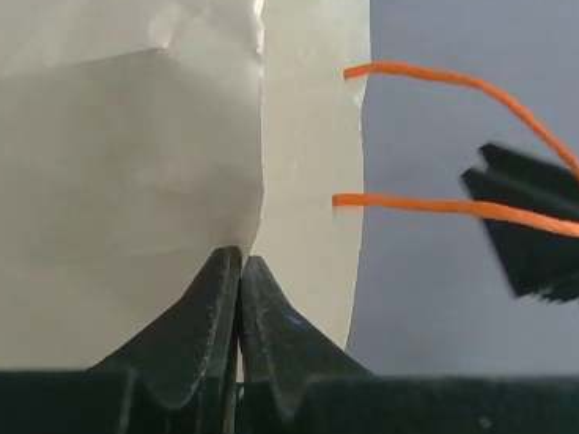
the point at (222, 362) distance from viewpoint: 8cm
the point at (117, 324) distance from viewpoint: 16cm
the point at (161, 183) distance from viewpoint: 14cm
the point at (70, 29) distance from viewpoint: 13cm
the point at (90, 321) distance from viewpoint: 16cm
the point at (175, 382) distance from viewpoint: 7cm
